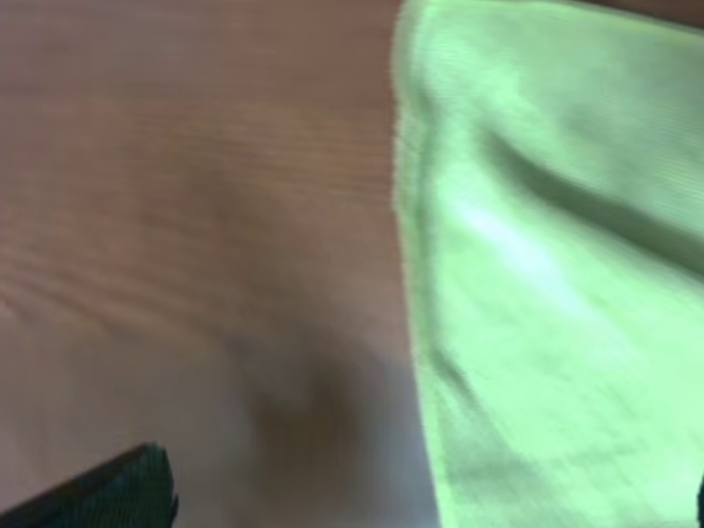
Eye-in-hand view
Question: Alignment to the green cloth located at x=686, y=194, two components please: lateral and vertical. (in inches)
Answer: right: 4.3 in, up: 0.5 in

